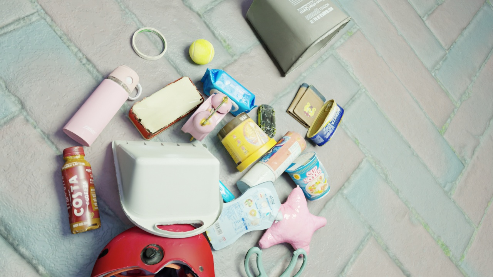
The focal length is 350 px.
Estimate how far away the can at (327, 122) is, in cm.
103.8
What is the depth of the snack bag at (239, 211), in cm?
83.9
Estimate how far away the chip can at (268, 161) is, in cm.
93.0
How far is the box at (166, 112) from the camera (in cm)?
84.4
